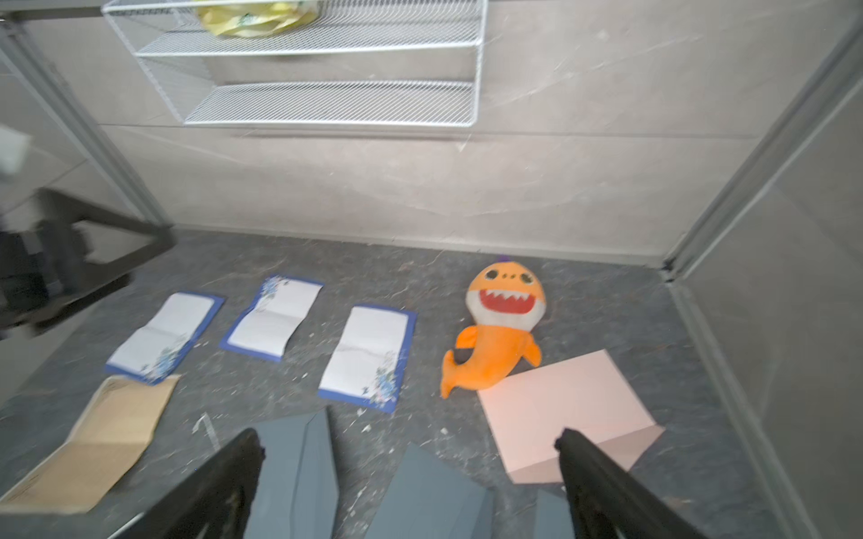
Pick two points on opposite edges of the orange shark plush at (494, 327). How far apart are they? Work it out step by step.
Physical span ~ 18.5 cm
Edge pixels: (489, 387), (500, 262)
Apparent span = sqrt((500 - 489)**2 + (387 - 262)**2) = 125 px
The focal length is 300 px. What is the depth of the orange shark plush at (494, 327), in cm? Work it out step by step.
Depth = focal length * physical span / apparent span = 300 * 18.5 / 125 = 44.4 cm
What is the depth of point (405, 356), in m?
0.501
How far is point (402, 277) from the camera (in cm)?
60.6
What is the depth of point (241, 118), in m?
0.428
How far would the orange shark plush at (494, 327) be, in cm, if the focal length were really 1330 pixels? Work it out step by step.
Depth = focal length * physical span / apparent span = 1330 * 18.5 / 125 = 196.8 cm
